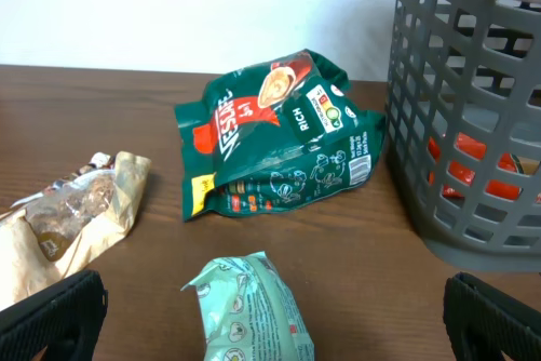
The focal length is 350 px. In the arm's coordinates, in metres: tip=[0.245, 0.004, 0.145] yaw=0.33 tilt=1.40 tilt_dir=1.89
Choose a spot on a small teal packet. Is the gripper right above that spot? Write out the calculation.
Small teal packet: pixel (255, 330)
Spot straight below the gripper: below the image
Error right in the image ≈ -0.006 m
Error up in the image ≈ 0.050 m
Image right, in the arm's axes = (cos(yaw), sin(yaw)) = (cos(0.33), sin(0.33)) = (0.946, 0.324)
Image up, in the arm's axes = (-sin(yaw), cos(yaw)) = (-0.324, 0.946)
Move = error right × image right + error up × image up = -0.006 × (0.946, 0.324) + 0.050 × (-0.324, 0.946) = (-0.022, 0.045) m
New position = tip + move = (0.245, 0.004) + (-0.022, 0.045) = (0.223, 0.049) m
Length of the move = √((-0.022)² + 0.045²) = 0.050 m
Lined up (within 0.02 m)? 0.050 ≥ 0.02, so no
